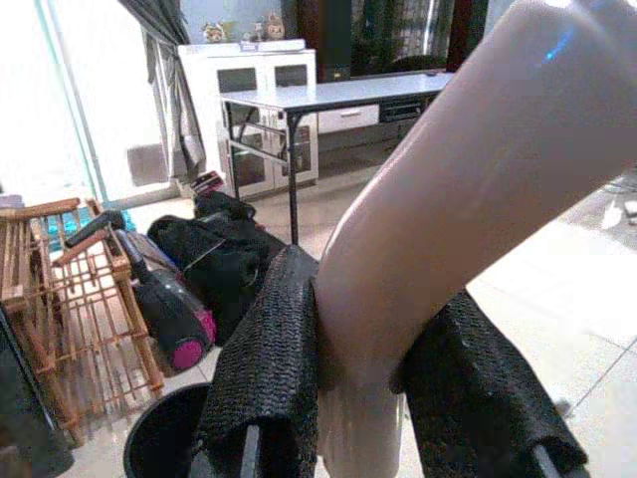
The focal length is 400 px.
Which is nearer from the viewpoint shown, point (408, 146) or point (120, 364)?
point (408, 146)

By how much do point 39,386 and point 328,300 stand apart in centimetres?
101.2

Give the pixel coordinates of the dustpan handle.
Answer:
(468, 188)

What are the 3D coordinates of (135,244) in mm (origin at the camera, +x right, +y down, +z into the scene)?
(-505, 30, 1112)

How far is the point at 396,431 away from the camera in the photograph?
0.306 ft

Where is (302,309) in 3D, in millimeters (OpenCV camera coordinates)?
(-3, 12, 66)

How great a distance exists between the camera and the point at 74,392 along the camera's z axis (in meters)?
1.082

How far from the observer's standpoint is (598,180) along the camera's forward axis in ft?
0.213

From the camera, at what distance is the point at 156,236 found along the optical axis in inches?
48.85

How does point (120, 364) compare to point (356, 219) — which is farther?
point (120, 364)

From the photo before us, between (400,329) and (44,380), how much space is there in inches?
40.47

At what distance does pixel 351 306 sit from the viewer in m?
0.067

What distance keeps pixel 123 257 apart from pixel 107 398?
439 mm

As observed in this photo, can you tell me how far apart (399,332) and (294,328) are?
0.019m

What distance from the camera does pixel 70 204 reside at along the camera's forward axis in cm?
115.8

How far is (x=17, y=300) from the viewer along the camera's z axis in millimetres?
780

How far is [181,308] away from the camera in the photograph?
1108 mm
